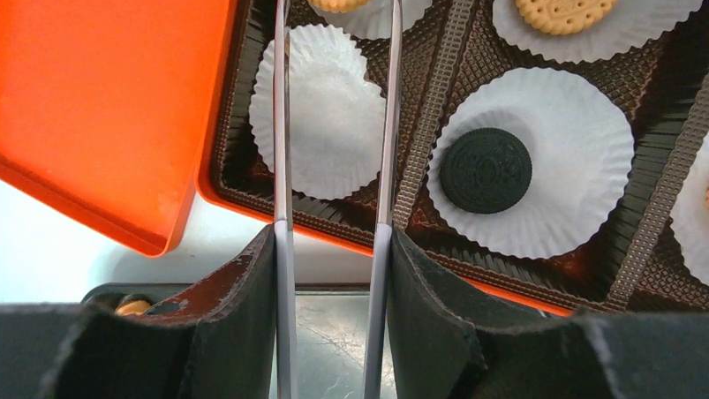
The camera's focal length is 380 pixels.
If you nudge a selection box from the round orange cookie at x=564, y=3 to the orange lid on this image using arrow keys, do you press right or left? left
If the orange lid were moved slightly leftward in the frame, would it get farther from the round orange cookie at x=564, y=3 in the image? yes
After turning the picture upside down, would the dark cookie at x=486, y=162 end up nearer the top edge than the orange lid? yes
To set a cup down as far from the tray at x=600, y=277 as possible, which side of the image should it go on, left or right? left
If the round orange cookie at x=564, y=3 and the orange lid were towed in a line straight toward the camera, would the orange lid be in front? no
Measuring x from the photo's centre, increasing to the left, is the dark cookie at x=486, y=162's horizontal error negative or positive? negative
